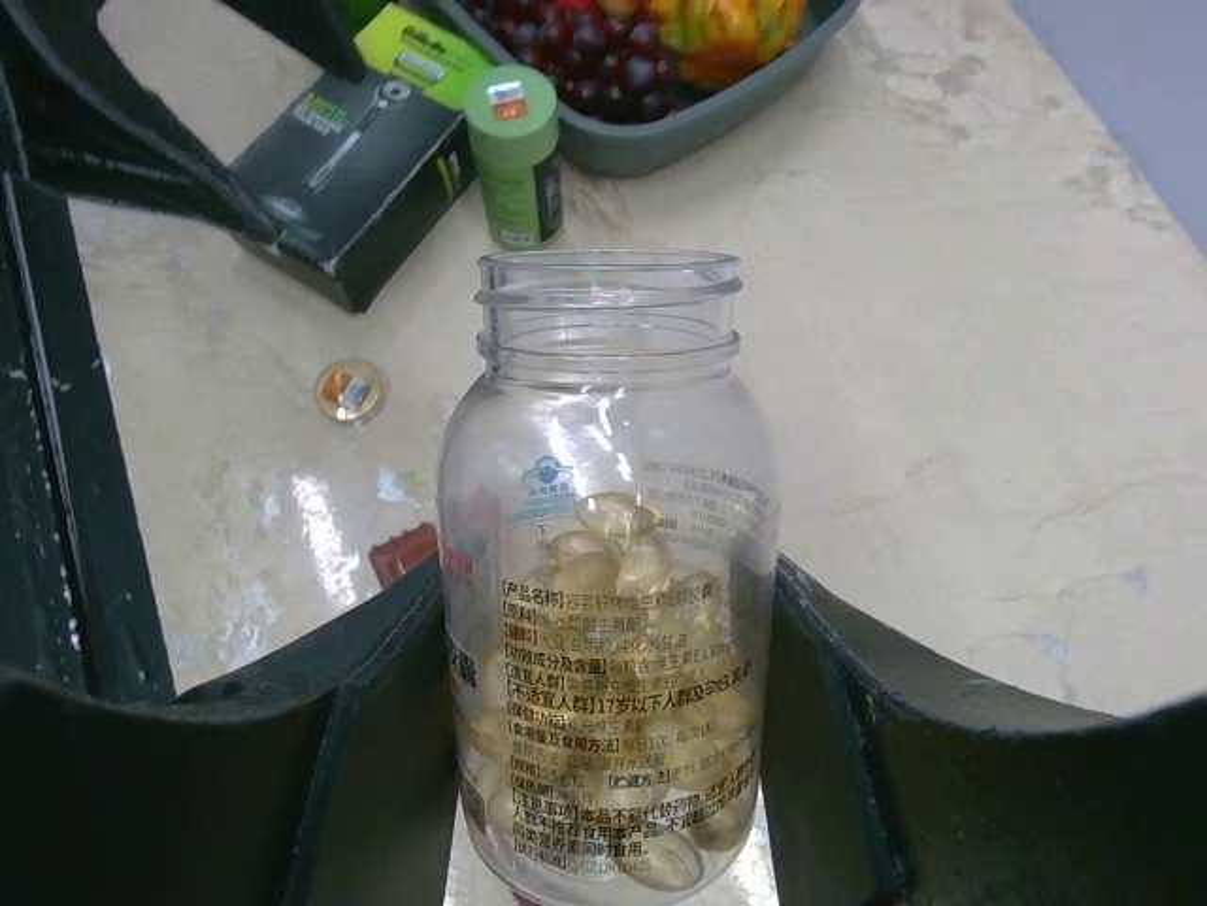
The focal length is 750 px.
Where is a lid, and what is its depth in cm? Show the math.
Pixel: (510, 99)
Endpoints: (511, 65), (511, 165)
Span in pixels = 165 - 65 = 100 px
Actual span ≈ 5.5 cm
Depth = focal length * actual span / span in pixels = 750 * 5.5 / 100 = 41.2 cm
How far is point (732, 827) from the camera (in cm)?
11.0
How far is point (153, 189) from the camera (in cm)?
26.2
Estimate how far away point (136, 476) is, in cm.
42.9
